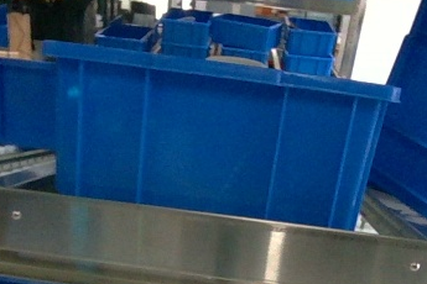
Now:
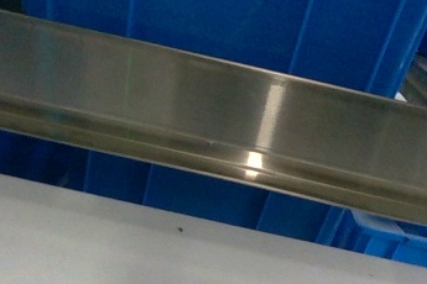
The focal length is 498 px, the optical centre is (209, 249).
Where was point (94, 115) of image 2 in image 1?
[113, 263]
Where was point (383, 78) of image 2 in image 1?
[340, 215]
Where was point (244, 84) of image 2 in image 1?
[230, 230]
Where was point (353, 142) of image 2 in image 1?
[324, 267]
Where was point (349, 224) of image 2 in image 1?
out of view
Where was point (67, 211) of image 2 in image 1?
out of view
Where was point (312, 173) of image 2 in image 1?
out of view
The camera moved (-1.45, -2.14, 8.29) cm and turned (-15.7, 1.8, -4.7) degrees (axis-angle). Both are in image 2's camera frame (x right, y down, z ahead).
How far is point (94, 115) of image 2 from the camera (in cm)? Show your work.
In image 1: (113, 263)
Lens distortion: small
Corrected for the turn = (113, 263) rotated by (15.7, -1.8, 4.7) degrees = (98, 115)
Disparity in x = 98 − 94 = 4 px, too small to triangulate
Depth by eye ≈ 42.2 cm
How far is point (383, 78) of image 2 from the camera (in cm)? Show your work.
In image 1: (340, 215)
Lens distortion: small
Corrected for the turn = (340, 215) rotated by (15.7, -1.8, 4.7) degrees = (338, 84)
Disparity in x = 338 − 383 = -45 px
Pixels from centre = 338 − 209 = 129 px
Depth = (focal length × move right − pixels from centre × move ahead) ÷ disparity = (498 × (-1.45) − 129 × 8.29) ÷ (-45) = (-722.1 − 1069.41) ÷ (-45) = -1791.51 ÷ (-45) = 39.8 cm
